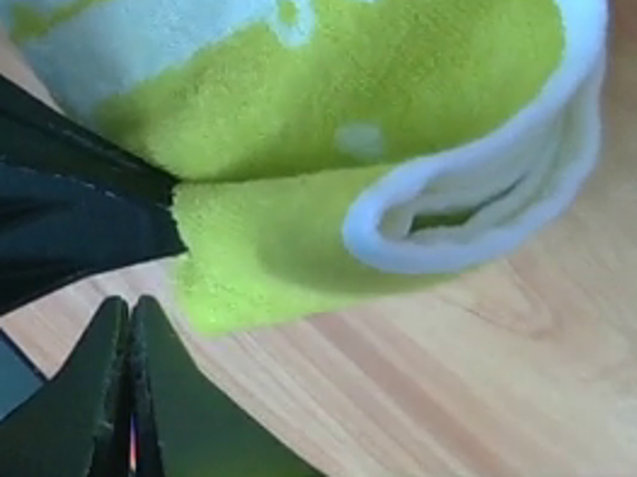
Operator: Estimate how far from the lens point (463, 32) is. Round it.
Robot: About 15cm from the camera.
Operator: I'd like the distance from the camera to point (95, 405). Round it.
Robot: About 10cm.
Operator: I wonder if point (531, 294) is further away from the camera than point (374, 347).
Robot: No
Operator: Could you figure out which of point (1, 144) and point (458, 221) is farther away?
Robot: My answer is point (1, 144).
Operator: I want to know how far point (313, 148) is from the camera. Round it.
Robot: Close to 18cm.
